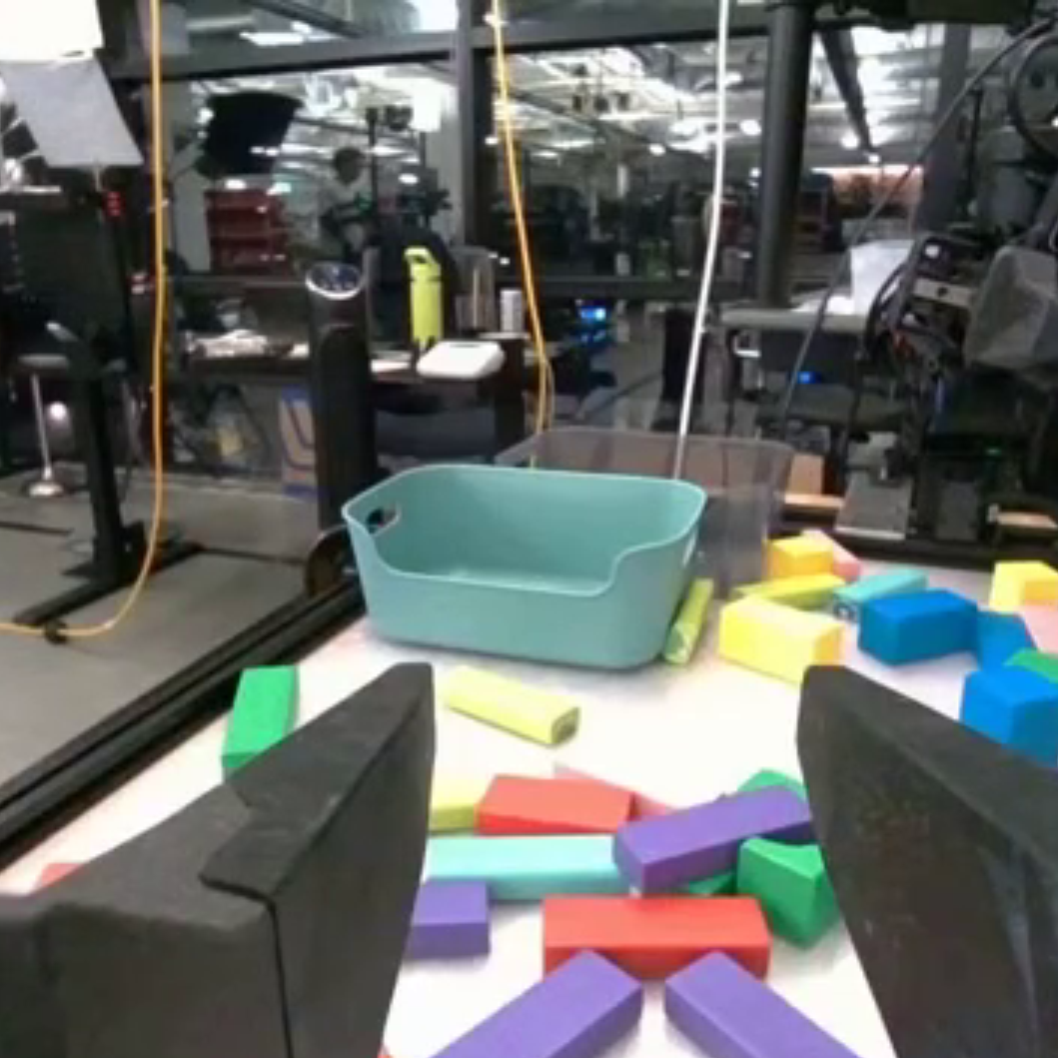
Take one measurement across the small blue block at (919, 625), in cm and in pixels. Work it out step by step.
Real span ≈ 6.8 cm
Opposite edges: (863, 634), (975, 618)
Apparent span = √((975 - 863)² + (634 - 618)²) = 113 px
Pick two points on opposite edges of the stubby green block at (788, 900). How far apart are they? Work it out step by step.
Real span ≈ 3.2 cm
Opposite edges: (788, 846), (788, 939)
Apparent span = 939 - 846 = 93 px
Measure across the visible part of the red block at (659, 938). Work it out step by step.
Real span ≈ 7.5 cm
Opposite edges: (543, 938), (768, 938)
Apparent span = 768 - 543 = 225 px
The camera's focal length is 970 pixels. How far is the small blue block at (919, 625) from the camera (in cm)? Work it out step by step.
Distance from the camera = focal length × real span / apparent span = 970 × 6.8 / 113 = 58.4 cm
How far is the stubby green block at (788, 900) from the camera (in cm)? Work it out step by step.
Distance from the camera = focal length × real span / apparent span = 970 × 3.2 / 93 = 33.4 cm
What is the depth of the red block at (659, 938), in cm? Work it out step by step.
Distance from the camera = focal length × real span / apparent span = 970 × 7.5 / 225 = 32.3 cm
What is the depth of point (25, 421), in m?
4.38
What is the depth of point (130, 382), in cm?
278.4
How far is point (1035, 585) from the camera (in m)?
0.60
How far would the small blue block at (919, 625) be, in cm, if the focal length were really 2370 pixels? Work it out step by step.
Distance from the camera = focal length × real span / apparent span = 2370 × 6.8 / 113 = 142.6 cm
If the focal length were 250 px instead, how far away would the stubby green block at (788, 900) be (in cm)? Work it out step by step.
Distance from the camera = focal length × real span / apparent span = 250 × 3.2 / 93 = 8.6 cm
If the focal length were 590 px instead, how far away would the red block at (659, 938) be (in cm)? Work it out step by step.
Distance from the camera = focal length × real span / apparent span = 590 × 7.5 / 225 = 19.7 cm
